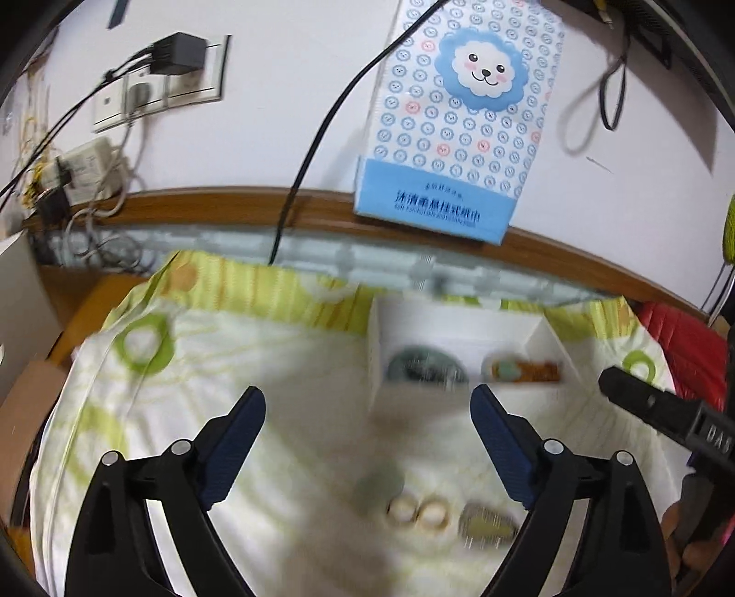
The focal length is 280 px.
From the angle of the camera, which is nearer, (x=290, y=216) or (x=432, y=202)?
(x=432, y=202)

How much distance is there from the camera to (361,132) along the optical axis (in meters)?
0.255

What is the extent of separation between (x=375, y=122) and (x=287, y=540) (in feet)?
0.957

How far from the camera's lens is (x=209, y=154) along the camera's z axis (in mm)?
264

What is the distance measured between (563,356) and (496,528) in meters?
0.168

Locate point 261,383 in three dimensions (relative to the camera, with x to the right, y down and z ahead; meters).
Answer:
(-0.082, 0.055, 0.203)

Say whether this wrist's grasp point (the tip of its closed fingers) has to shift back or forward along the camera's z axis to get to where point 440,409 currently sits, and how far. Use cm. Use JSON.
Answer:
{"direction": "forward", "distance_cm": 5.8}

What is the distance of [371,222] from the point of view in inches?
11.00

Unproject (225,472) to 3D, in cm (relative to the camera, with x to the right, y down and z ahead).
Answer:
(-4.3, 4.8, 6.8)

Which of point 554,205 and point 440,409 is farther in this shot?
point 554,205

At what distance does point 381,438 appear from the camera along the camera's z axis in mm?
186

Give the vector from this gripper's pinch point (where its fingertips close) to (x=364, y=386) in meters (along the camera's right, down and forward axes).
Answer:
(-0.003, 0.024, 0.089)

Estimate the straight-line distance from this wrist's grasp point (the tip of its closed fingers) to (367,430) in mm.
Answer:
77

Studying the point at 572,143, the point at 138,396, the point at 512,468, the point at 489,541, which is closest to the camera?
the point at 512,468

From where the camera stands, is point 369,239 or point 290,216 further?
point 369,239

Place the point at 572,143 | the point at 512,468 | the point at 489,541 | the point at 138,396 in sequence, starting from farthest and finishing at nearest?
the point at 572,143 → the point at 138,396 → the point at 489,541 → the point at 512,468

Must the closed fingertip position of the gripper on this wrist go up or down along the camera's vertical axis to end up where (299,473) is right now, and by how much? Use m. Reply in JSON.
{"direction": "down", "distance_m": 0.068}

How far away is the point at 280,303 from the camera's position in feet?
0.894

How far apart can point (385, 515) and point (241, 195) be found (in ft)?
1.034

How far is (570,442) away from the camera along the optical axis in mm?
190

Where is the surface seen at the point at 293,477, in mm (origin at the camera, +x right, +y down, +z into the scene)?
(-48, 105, 153)

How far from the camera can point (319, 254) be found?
340mm

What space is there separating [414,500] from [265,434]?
0.109 meters

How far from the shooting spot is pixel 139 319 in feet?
0.631

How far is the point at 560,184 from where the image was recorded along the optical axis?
0.271 metres

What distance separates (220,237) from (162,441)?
27.0 cm

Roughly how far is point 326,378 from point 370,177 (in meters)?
0.167
